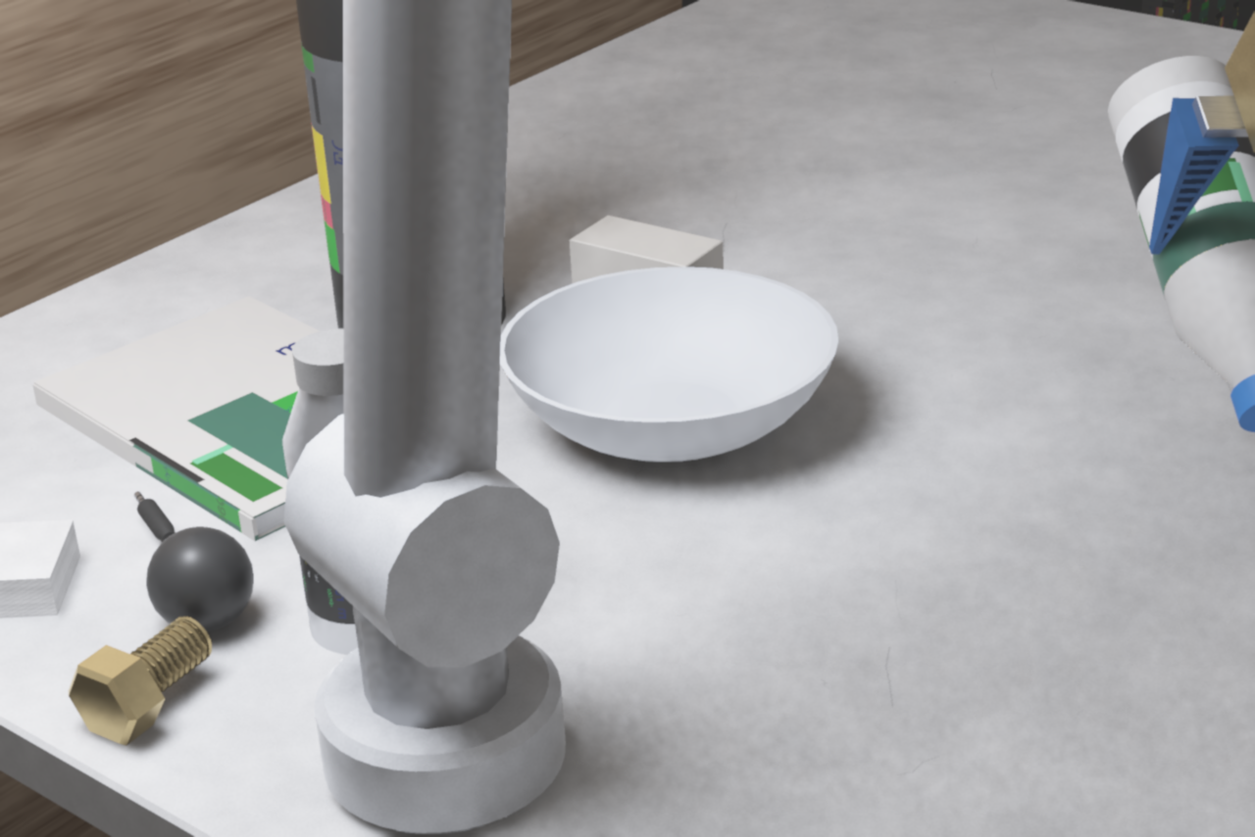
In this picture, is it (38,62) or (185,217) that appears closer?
(38,62)

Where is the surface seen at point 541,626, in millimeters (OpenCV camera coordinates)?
(-35, 84, 848)

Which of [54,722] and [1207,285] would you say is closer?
[54,722]

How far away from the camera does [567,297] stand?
40.20 inches

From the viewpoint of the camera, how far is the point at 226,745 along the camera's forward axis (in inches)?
31.08

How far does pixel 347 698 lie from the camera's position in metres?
0.753

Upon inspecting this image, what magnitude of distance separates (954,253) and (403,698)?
516mm

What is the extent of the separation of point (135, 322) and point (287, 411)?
0.163 metres

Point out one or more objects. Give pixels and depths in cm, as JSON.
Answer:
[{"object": "plug", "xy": [154, 517], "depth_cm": 91.9}, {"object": "bowl", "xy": [669, 360], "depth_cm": 102.8}]

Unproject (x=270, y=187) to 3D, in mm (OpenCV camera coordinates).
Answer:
(-243, -157, 1433)

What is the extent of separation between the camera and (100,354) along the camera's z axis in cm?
108.2

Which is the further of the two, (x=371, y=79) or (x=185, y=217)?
(x=185, y=217)

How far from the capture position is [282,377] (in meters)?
1.022

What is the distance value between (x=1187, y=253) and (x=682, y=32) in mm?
646

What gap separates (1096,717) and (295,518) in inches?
11.91

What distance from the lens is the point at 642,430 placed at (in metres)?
0.907

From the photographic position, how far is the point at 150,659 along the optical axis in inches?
31.52

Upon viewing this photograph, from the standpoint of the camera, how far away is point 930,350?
104.1 centimetres
